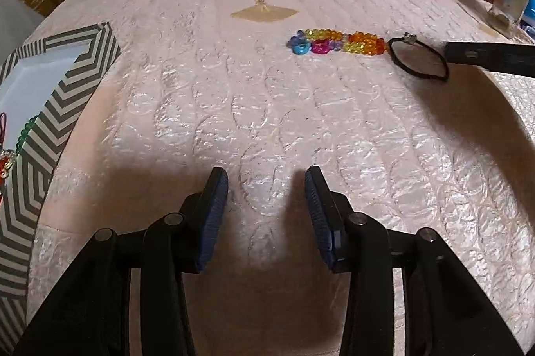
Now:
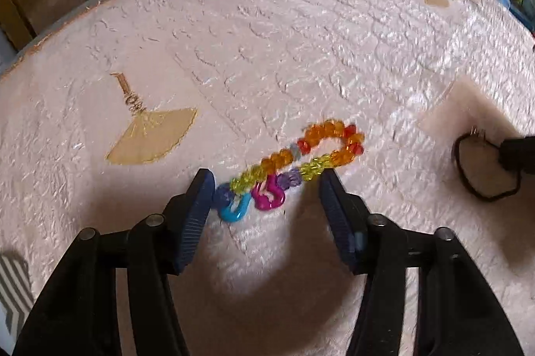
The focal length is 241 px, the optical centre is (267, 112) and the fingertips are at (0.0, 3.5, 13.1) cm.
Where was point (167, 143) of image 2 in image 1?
[276, 18]
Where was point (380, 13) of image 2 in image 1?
[436, 16]
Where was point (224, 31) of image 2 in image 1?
out of view
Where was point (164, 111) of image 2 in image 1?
[278, 7]
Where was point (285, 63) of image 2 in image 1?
[359, 12]
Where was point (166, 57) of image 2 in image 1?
out of view
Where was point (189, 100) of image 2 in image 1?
[296, 7]
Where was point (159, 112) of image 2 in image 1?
[275, 6]
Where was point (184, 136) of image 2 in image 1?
[287, 17]
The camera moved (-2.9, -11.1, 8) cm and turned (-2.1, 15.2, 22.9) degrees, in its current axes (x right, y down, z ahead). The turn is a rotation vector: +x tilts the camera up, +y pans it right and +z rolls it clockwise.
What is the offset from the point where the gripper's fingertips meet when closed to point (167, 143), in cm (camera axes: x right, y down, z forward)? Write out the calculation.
In image 1: (276, 18)
Lens distortion: too large to triangulate
Depth by eye ≈ 14.5 cm
Right of the camera ≈ -6.5 cm
Down from the camera ≈ 2.0 cm
From the fingertips = (right, down, depth) − fingertips = (-6.5, 2.0, 14.5) − (0.0, 3.5, 13.1) = (-6.5, -1.5, 1.4) cm
Between the fingers? no
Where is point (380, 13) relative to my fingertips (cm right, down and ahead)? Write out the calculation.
In image 1: (436, 16)
Lens distortion: too large to triangulate
Depth by eye ≈ 22.4 cm
Right of the camera ≈ 12.3 cm
Down from the camera ≈ -10.7 cm
From the fingertips = (right, down, depth) − fingertips = (12.3, -10.7, 22.4) − (0.0, 3.5, 13.1) = (12.3, -14.2, 9.3) cm
Between the fingers? no
